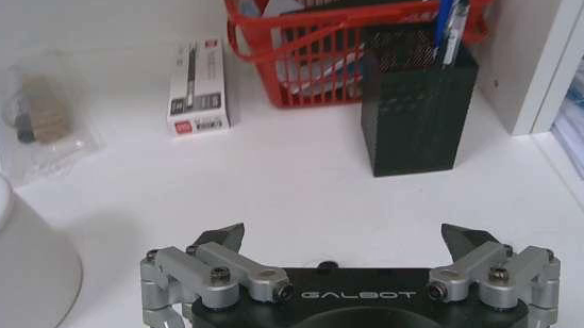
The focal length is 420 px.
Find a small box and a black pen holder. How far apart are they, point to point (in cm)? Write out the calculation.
Small box: pixel (198, 86), depth ≈ 43.5 cm
Black pen holder: pixel (419, 105), depth ≈ 31.7 cm
Difference across the image ≈ 20.6 cm
Depth difference = 43.5 − 31.7 = 11.8 cm
Straight-line distance = √(difference across the image² + depth difference²) = √(20.6² + 11.8²) = 23.7 cm
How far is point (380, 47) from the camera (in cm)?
33.6
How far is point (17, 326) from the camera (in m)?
0.255
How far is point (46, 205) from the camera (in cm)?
35.9
